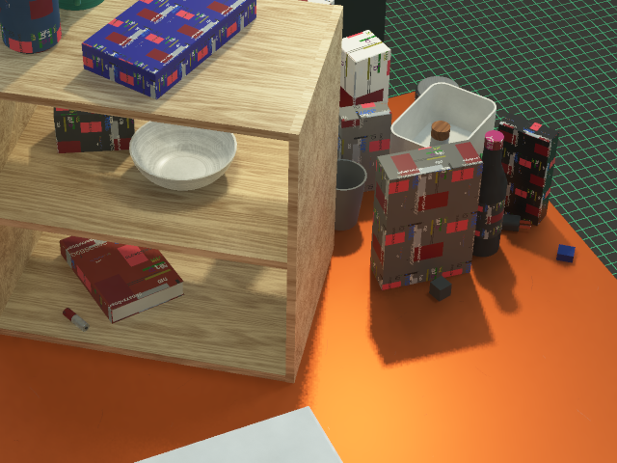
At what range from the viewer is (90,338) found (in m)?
2.48

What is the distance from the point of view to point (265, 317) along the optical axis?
99.22 inches

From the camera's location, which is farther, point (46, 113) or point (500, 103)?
point (500, 103)

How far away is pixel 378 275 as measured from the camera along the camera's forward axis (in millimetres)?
2594

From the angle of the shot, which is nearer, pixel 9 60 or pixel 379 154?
pixel 9 60

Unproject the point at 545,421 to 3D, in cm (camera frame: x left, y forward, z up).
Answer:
(-35.3, 238.8, -28.2)

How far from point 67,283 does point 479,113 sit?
0.81 metres

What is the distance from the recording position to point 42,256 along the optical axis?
2617mm

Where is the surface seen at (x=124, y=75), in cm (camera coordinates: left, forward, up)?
(24.9, 217.5, 21.1)

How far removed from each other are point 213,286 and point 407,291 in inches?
12.32

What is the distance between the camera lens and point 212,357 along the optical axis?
245.4cm

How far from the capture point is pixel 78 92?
2.18 meters

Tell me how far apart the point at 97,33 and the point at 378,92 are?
718 mm

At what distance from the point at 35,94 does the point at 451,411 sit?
775 mm

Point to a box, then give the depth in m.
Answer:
(527, 166), 2.650 m

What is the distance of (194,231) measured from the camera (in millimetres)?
2319

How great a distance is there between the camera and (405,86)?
4.45 metres

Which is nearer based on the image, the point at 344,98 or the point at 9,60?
the point at 9,60
